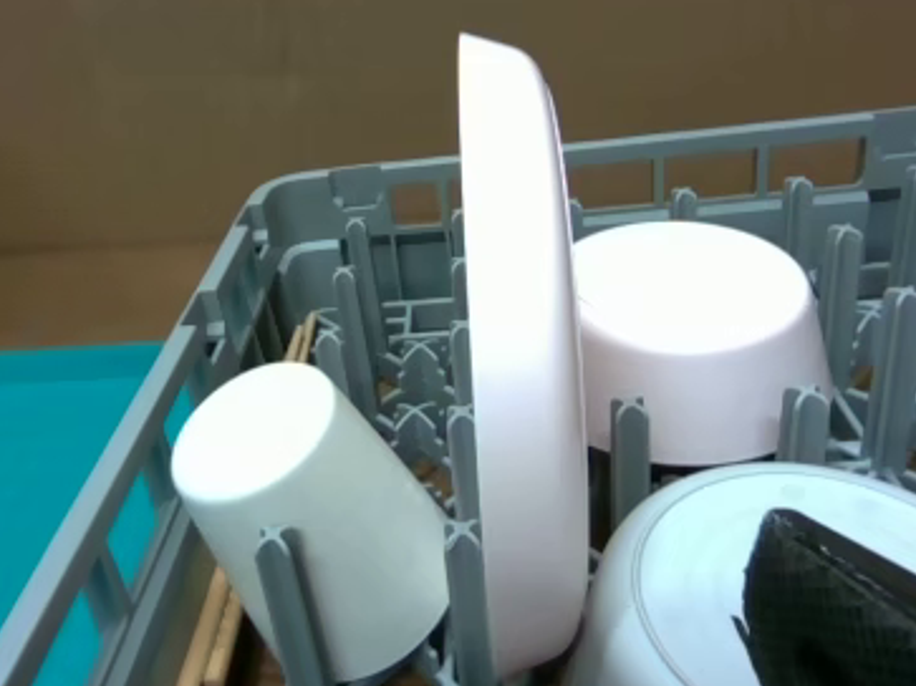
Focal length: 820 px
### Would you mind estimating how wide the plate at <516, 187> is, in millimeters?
The true width of the plate at <516, 187> is 22 mm.

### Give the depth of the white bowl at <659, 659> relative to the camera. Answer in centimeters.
The white bowl at <659, 659> has a depth from the camera of 17.0 cm.

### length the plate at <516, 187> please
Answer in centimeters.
Taking its longest dimension, the plate at <516, 187> measures about 14.3 cm.

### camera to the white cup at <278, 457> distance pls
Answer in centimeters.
The distance between the lens and the white cup at <278, 457> is 23.6 cm.

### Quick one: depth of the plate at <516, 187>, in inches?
The plate at <516, 187> is at a depth of 6.8 in.

